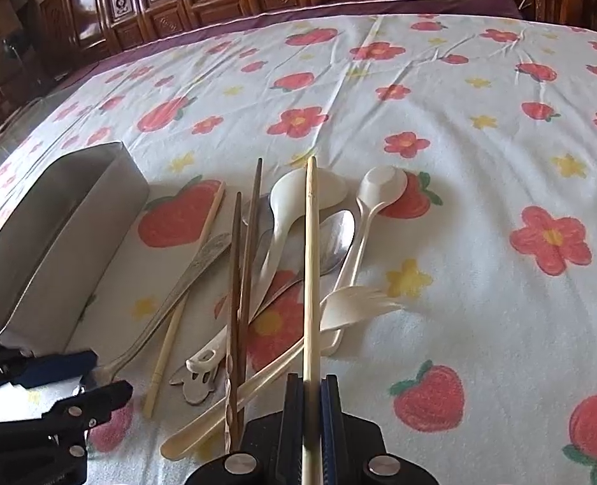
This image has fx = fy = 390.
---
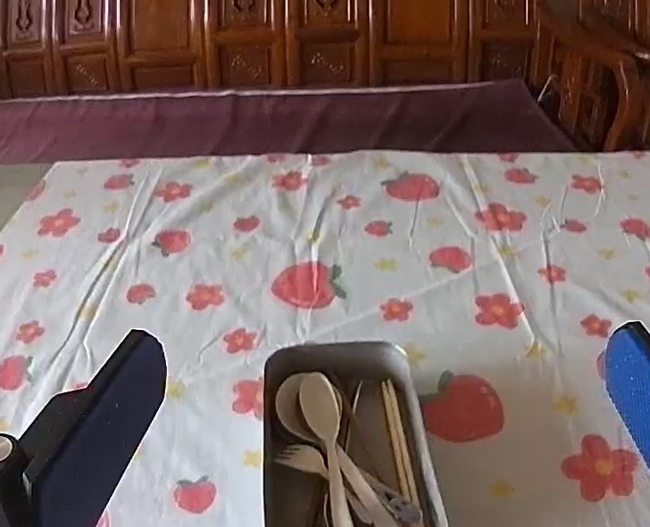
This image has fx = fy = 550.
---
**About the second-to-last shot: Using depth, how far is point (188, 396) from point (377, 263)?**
13.2 centimeters or so.

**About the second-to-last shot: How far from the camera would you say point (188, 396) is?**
Maybe 19.7 centimeters.

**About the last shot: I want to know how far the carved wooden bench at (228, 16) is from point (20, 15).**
I'd say 68.3 centimeters.

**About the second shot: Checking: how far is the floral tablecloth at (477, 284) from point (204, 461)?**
Looks like 35.2 centimeters.

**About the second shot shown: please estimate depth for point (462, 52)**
About 134.9 centimeters from the camera.

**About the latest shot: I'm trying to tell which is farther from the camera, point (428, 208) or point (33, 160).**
Point (33, 160) is the more distant one.

